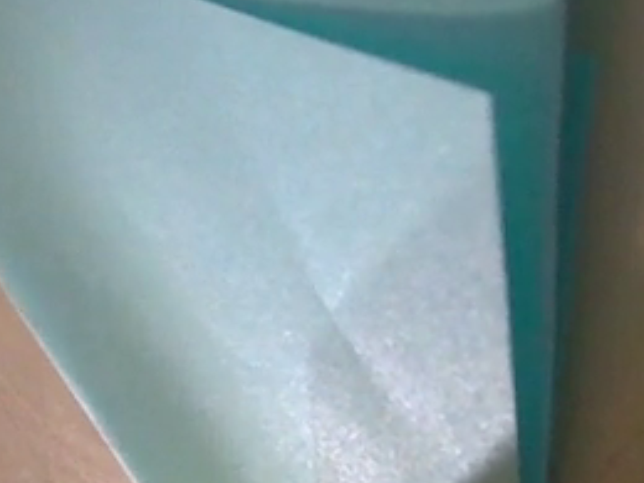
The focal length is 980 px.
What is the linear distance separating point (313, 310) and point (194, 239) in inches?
0.50

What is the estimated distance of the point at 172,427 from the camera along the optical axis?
93 mm

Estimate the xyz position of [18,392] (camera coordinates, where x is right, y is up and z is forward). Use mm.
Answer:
(-36, -18, 115)

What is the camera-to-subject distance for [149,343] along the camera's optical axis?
0.089 m

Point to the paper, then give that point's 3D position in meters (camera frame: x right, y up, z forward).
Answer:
(243, 288), at (-0.006, -0.004, 0.077)

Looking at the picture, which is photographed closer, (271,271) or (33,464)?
(271,271)

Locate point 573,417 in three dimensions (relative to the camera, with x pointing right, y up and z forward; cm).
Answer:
(1.6, -1.1, 6.1)

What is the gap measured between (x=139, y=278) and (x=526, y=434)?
3.9 cm

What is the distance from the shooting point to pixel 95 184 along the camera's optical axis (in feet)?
0.279

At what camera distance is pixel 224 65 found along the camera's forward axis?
69 mm

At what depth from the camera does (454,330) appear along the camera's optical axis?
0.064m

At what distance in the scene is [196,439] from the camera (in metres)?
0.090

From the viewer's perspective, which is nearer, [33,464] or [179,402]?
[179,402]

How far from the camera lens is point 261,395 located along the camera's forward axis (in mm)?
81

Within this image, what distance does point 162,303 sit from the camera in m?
0.085

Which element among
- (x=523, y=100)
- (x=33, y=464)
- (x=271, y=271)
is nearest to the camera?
(x=523, y=100)

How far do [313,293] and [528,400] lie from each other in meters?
0.018
